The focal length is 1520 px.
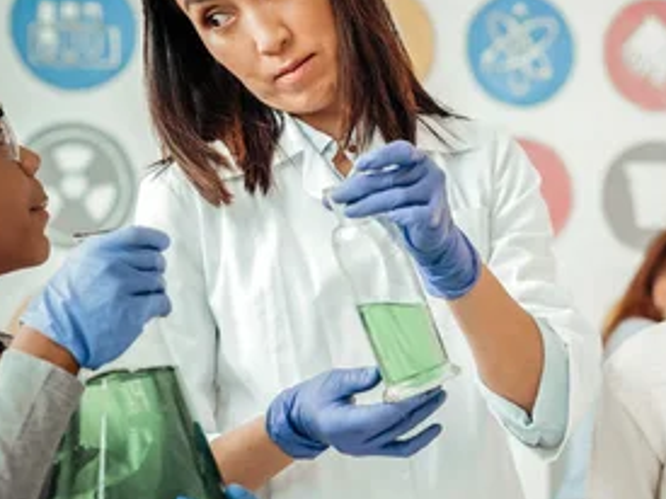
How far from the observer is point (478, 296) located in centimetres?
130

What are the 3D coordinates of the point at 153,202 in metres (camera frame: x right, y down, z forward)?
(-0.17, -0.05, 1.51)

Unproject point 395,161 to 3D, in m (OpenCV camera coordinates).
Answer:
(0.05, -0.07, 1.14)

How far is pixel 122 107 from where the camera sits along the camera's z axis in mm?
3734

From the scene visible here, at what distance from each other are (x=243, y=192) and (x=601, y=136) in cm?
268

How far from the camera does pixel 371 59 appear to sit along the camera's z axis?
150cm

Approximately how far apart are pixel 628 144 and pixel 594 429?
2.85 metres

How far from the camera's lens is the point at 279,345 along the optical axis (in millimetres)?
1483

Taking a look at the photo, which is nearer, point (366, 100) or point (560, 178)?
point (366, 100)

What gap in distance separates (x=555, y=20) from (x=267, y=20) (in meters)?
2.70

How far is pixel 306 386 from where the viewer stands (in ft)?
4.41

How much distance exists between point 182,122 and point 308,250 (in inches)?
7.1

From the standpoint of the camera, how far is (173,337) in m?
1.46

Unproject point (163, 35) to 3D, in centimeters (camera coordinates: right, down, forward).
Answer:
(-17, -21, 153)

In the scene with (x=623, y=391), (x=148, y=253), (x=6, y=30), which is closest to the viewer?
(x=148, y=253)

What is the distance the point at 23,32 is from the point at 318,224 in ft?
7.59

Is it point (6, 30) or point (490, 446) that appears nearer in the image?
point (490, 446)

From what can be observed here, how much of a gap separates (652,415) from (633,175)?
9.25 feet

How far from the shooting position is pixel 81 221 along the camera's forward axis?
3.66 metres

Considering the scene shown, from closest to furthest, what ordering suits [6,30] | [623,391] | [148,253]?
[148,253] → [623,391] → [6,30]

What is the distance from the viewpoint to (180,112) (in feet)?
5.05

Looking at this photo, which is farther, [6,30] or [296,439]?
[6,30]

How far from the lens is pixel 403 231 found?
1187 mm
